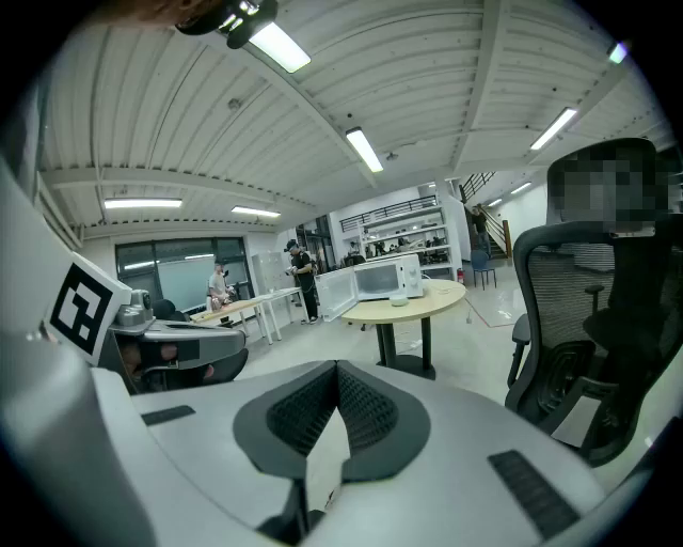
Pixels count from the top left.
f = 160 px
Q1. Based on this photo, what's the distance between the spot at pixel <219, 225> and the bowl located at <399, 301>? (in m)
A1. Measured point to point, the spot at pixel <219, 225> and the bowl located at <399, 301> are 4.94 meters apart.

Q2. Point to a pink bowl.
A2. I can't see the pink bowl here.

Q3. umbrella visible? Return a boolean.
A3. False

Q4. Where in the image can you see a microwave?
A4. <385, 279>

